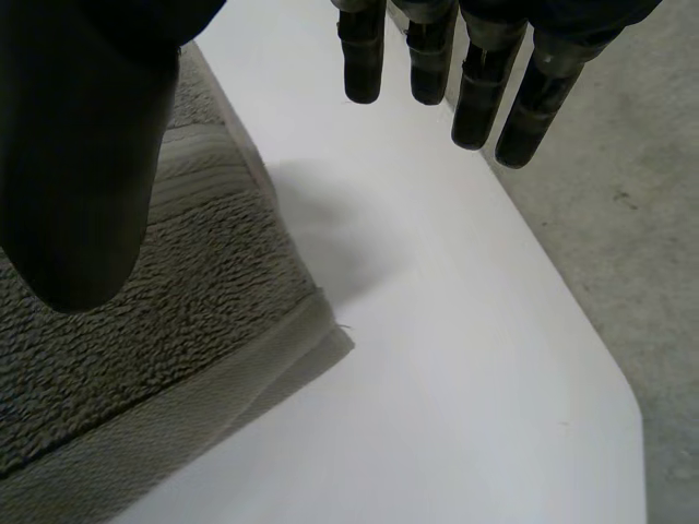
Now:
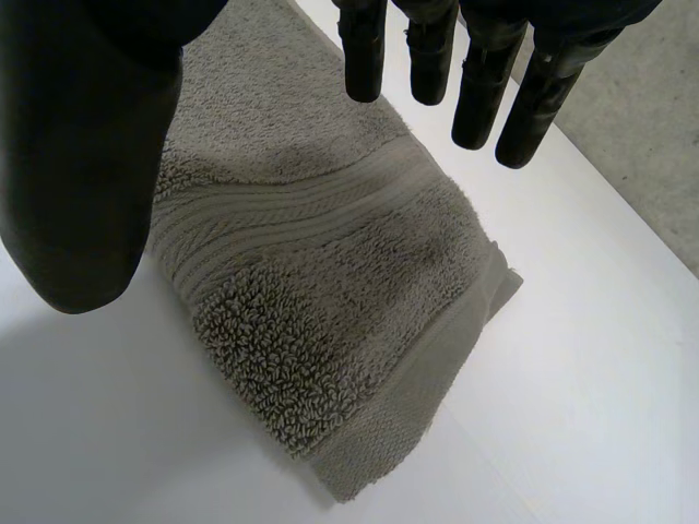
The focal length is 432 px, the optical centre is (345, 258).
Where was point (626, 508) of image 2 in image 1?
out of view
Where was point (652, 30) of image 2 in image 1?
[587, 72]
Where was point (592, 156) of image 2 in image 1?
[515, 196]
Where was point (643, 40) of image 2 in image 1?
[578, 82]
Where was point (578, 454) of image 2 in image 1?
out of view
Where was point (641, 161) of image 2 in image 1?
[563, 208]
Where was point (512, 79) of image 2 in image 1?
[445, 99]
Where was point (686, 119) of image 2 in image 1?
[610, 172]
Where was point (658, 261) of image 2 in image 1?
[563, 319]
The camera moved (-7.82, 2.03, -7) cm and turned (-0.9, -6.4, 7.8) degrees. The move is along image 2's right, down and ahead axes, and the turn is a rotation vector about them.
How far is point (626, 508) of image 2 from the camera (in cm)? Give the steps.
Match in image 1: out of view, so can't triangulate
Depth ≈ 22.2 cm
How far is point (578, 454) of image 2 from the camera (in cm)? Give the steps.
Match in image 1: out of view, so can't triangulate
Depth ≈ 22.5 cm
